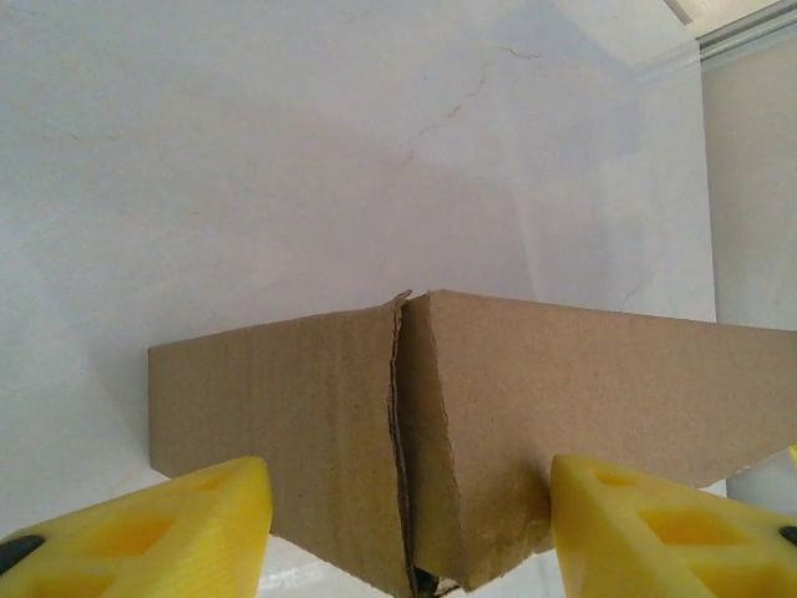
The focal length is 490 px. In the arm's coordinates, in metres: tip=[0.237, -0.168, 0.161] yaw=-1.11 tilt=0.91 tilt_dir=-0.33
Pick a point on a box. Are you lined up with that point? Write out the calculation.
Box: at (498, 411)
Going straight down, the gripper lands at: (407, 480)
Offset right in the image ~ 0.010 m
Offset up in the image ~ 0.013 m
Image right, in the arm's axes = (cos(yaw), sin(yaw)) = (cos(-1.11), sin(-1.11)) = (0.445, -0.896)
Image up, in the arm's axes = (-sin(yaw), cos(yaw)) = (0.896, 0.445)
Move = offset right * image right + offset up * image up = 0.010 * (0.445, -0.896) + 0.013 * (0.896, 0.445) = (0.016, -0.003) m
New position = tip + move = (0.237, -0.168) + (0.016, -0.003) = (0.253, -0.171) m
Distance to move = sqrt(0.016**2 + (-0.003)**2) = 0.016 m
Lined up (within 0.02 m)? 0.016 < 0.02, so yes
